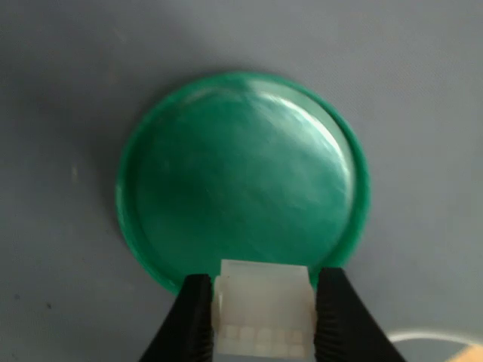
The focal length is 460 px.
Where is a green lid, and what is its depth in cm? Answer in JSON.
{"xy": [241, 182], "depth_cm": 15.9}
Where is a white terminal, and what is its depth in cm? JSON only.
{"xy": [263, 308], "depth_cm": 11.5}
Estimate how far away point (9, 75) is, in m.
0.147
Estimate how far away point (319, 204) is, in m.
0.163
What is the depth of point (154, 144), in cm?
15.4
